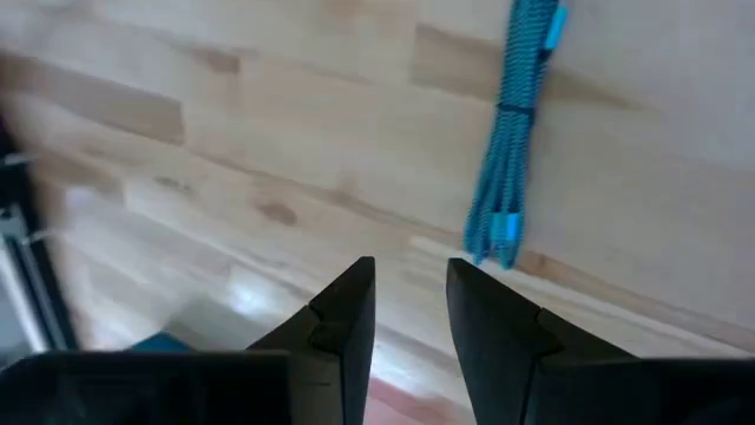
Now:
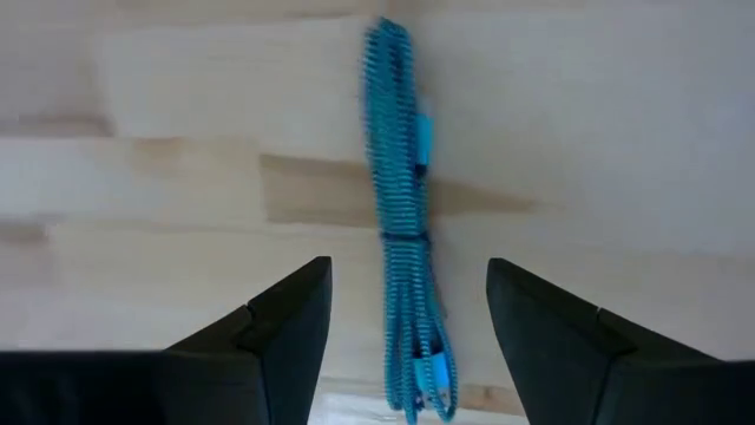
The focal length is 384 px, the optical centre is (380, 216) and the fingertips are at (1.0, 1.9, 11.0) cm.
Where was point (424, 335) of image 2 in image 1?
[507, 192]
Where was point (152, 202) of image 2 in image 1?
[324, 52]
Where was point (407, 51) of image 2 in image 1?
out of view
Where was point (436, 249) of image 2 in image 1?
[536, 129]
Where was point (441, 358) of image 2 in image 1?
[514, 217]
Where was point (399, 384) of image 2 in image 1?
[475, 231]
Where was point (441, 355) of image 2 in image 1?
[515, 216]
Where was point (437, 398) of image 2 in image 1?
[502, 249]
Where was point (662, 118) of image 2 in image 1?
out of view
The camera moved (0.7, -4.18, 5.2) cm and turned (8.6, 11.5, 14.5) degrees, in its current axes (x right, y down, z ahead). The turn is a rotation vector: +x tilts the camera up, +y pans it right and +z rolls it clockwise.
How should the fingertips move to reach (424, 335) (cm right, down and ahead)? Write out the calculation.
In image 1: (507, 192)
Lens distortion: small
Without the rotation = (507, 192) rotated by (-8.6, -11.5, -14.5) degrees = (424, 229)
Parallax in y = 229 − 335 = -106 px
Pixels from centre = 229 − 216 = 13 px
Depth = (focal length × move down − pixels from centre × move ahead) ÷ parallax = (384 × (-4.18) − 13 × 5.2) ÷ (-106) = (-1605.12 − 67.6) ÷ (-106) = -1672.72 ÷ (-106) = 15.8 cm
Right of the camera = (x − centre x) × depth ÷ focal length = (424 − 380) × 15.8 ÷ 384 = 1.8 cm
Down from the camera = (y − centre y) × depth ÷ focal length = (335 − 216) × 15.8 ÷ 384 = 4.9 cm
From the fingertips = (right, down, depth) − fingertips = (1.8, 4.9, 15.8) − (1.0, 1.9, 11.0) = (0.8, 3.0, 4.8) cm
Is that point where the fingertips would close? no
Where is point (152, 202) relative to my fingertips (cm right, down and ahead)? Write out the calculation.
In image 1: (324, 52)
Lens distortion: small
Without the rotation = (324, 52) rotated by (-8.6, -11.5, -14.5) degrees = (214, 137)
Parallax in y = 137 − 202 = -65 px
Pixels from centre = 137 − 216 = -79 px
Depth = (focal length × move down − pixels from centre × move ahead) ÷ parallax = (384 × (-4.18) − (-79) × 5.2) ÷ (-65) = (-1605.12 − (-410.8)) ÷ (-65) = -1194.32 ÷ (-65) = 18.4 cm
Right of the camera = (x − centre x) × depth ÷ focal length = (152 − 380) × 18.4 ÷ 384 = -10.9 cm
Down from the camera = (y − centre y) × depth ÷ focal length = (202 − 216) × 18.4 ÷ 384 = -0.7 cm
From the fingertips = (right, down, depth) − fingertips = (-10.9, -0.7, 18.4) − (1.0, 1.9, 11.0) = (-11.9, -2.6, 7.4) cm
Is that point where the fingertips would close? no
